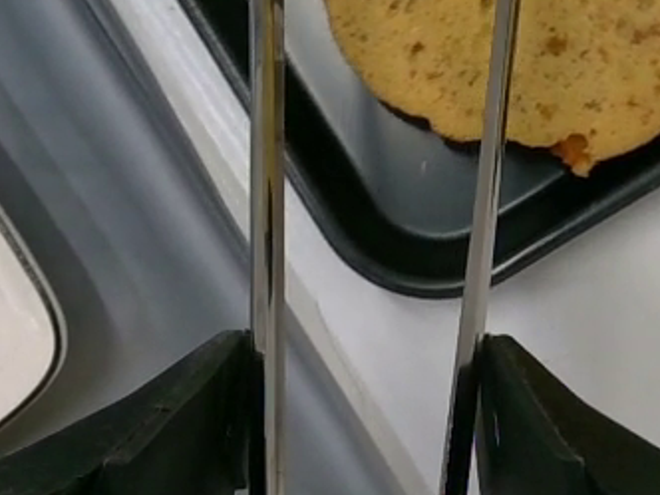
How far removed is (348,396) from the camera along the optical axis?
0.26m

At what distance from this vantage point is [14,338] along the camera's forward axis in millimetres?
245

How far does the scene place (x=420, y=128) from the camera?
24.7 cm

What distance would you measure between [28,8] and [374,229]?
129mm

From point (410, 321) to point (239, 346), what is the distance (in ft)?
0.39

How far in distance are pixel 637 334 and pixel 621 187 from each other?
0.05 m

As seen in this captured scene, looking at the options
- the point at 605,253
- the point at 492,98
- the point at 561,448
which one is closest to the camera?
the point at 561,448

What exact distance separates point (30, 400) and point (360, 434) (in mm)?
102

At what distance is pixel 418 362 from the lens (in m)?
0.25

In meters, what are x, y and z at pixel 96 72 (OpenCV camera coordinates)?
(-0.072, -0.055, 0.250)

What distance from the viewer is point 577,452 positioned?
86 millimetres

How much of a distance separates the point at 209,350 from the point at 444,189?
131 millimetres

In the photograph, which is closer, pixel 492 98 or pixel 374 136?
pixel 492 98

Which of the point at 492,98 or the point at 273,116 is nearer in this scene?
the point at 492,98

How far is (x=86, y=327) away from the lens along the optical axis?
266 millimetres

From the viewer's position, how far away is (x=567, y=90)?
21.5 cm

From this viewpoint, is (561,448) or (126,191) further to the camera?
(126,191)

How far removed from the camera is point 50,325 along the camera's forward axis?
0.787ft

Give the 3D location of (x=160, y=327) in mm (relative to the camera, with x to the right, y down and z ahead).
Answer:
(-55, 26, 260)

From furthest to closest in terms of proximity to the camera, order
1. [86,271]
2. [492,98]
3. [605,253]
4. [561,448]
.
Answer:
[86,271]
[605,253]
[492,98]
[561,448]

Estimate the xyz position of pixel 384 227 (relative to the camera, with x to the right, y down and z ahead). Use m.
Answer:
(0.018, -0.006, 0.247)

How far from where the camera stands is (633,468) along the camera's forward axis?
3.20 inches
